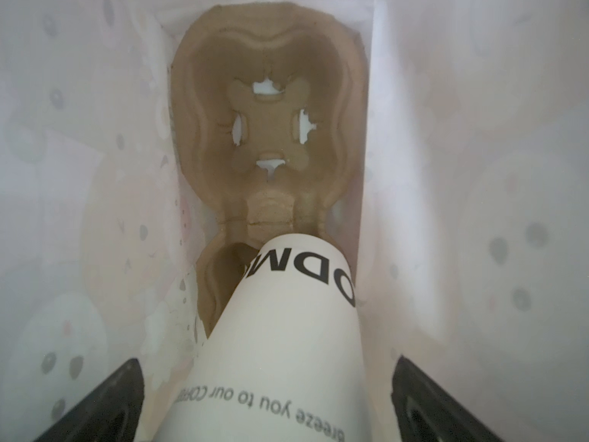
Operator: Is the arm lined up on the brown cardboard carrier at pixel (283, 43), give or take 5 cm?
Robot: No
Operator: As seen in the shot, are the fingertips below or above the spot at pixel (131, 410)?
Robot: Above
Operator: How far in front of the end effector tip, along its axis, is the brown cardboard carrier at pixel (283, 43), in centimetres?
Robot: 10.7 cm
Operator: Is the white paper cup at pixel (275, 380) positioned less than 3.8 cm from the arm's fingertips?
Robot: Yes
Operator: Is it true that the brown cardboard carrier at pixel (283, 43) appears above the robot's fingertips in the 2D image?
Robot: Yes
